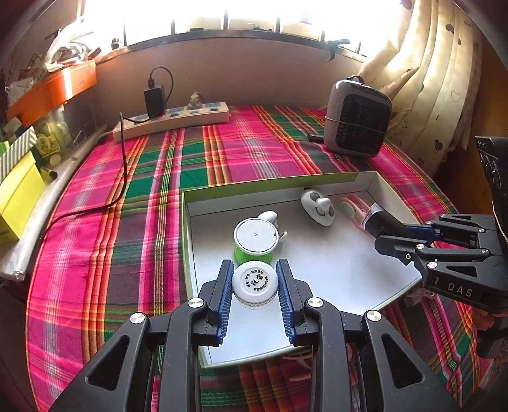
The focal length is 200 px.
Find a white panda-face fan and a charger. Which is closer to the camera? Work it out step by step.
White panda-face fan: at (317, 209), depth ≈ 18.5 cm
Charger: at (155, 101), depth ≈ 30.9 cm
Depths: 18.5 < 30.9
Closer to the camera: white panda-face fan
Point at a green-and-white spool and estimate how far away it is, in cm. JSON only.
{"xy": [254, 242], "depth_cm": 14.2}
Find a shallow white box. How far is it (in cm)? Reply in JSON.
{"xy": [333, 273], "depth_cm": 16.3}
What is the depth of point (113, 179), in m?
0.234
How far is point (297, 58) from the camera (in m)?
0.403
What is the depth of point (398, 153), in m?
0.373
